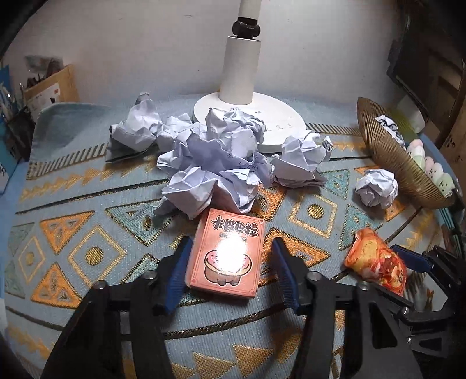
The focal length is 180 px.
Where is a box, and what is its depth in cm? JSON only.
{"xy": [225, 257], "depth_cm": 10.5}
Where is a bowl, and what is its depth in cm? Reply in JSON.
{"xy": [379, 141], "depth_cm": 17.3}
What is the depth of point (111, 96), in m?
0.221
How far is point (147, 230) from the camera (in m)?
0.129
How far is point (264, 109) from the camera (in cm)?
23.8
